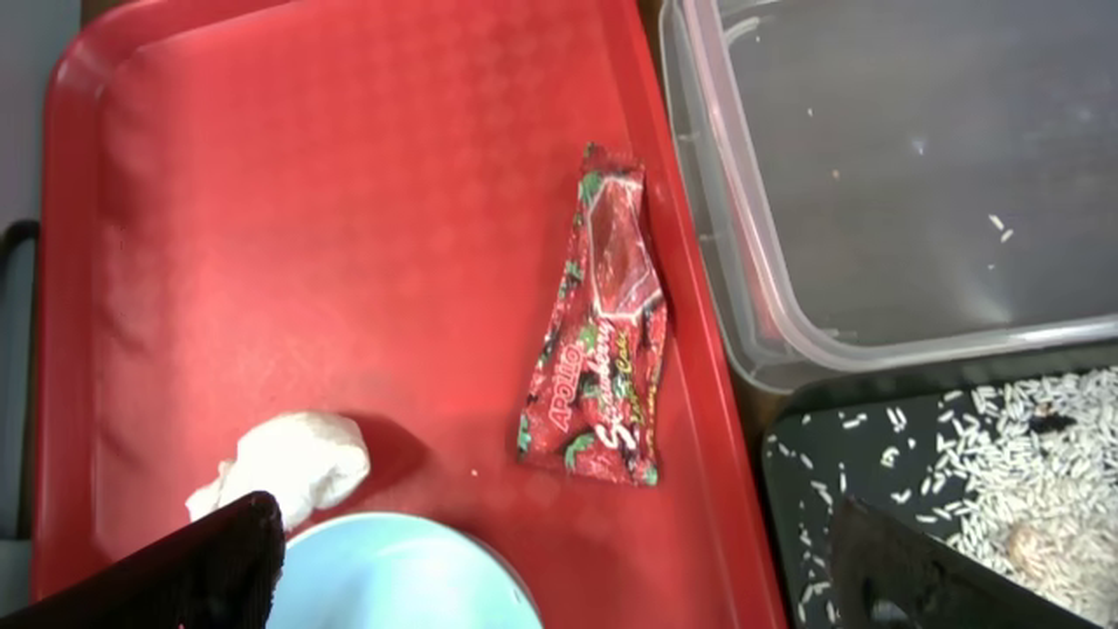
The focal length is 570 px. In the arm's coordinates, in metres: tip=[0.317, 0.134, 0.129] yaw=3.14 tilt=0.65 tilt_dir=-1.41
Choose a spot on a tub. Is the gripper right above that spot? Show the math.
Tub: at (909, 175)
Going straight down, the gripper lands at: (595, 473)
Offset right in the image ≈ 0.129 m
Offset up in the image ≈ 0.118 m
Image right, in the arm's axes = (cos(yaw), sin(yaw)) = (cos(3.14), sin(3.14)) = (-1.000, 0.002)
Image up, in the arm's axes = (-sin(yaw), cos(yaw)) = (-0.002, -1.000)
Move = offset right · image right + offset up · image up = 0.129 · (-1.000, 0.002) + 0.118 · (-0.002, -1.000) = (-0.129, -0.118) m
New position = tip + move = (0.317, 0.134) + (-0.129, -0.118) = (0.188, 0.016) m
Length of the move = √((-0.129)² + (-0.118)²) = 0.175 m
Lined up (within 0.02 m)? 0.175 ≥ 0.02, so no
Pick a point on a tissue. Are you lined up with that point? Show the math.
Tissue: at (289, 463)
Going straight down, the gripper lands at: (595, 473)
Offset right in the image ≈ -0.112 m
Offset up in the image ≈ 0.004 m
Image right, in the arm's axes = (cos(yaw), sin(yaw)) = (cos(3.14), sin(3.14)) = (-1.000, 0.002)
Image up, in the arm's axes = (-sin(yaw), cos(yaw)) = (-0.002, -1.000)
Move = offset right · image right + offset up · image up = -0.112 · (-1.000, 0.002) + 0.004 · (-0.002, -1.000) = (0.112, -0.004) m
New position = tip + move = (0.317, 0.134) + (0.112, -0.004) = (0.429, 0.130) m
Length of the move = √(0.112² + (-0.004)²) = 0.112 m
Lined up (within 0.02 m)? 0.112 ≥ 0.02, so no
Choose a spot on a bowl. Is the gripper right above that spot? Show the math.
Bowl: at (411, 577)
Going straight down, the gripper lands at: (595, 473)
Offset right in the image ≈ -0.074 m
Offset up in the image ≈ -0.041 m
Image right, in the arm's axes = (cos(yaw), sin(yaw)) = (cos(3.14), sin(3.14)) = (-1.000, 0.002)
Image up, in the arm's axes = (-sin(yaw), cos(yaw)) = (-0.002, -1.000)
Move = offset right · image right + offset up · image up = -0.074 · (-1.000, 0.002) + (-0.041) · (-0.002, -1.000) = (0.074, 0.041) m
New position = tip + move = (0.317, 0.134) + (0.074, 0.041) = (0.391, 0.175) m
Length of the move = √(0.074² + 0.041²) = 0.085 m
Lined up (within 0.02 m)? 0.085 ≥ 0.02, so no
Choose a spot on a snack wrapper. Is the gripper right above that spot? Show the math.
Snack wrapper: at (603, 324)
Going straight down, the gripper lands at: (595, 473)
Offset right in the image ≈ 0.004 m
Offset up in the image ≈ 0.059 m
Image right, in the arm's axes = (cos(yaw), sin(yaw)) = (cos(3.14), sin(3.14)) = (-1.000, 0.002)
Image up, in the arm's axes = (-sin(yaw), cos(yaw)) = (-0.002, -1.000)
Move = offset right · image right + offset up · image up = 0.004 · (-1.000, 0.002) + 0.059 · (-0.002, -1.000) = (-0.004, -0.059) m
New position = tip + move = (0.317, 0.134) + (-0.004, -0.059) = (0.313, 0.075) m
Length of the move = √((-0.004)² + (-0.059)²) = 0.059 m
Lined up (within 0.02 m)? 0.059 ≥ 0.02, so no
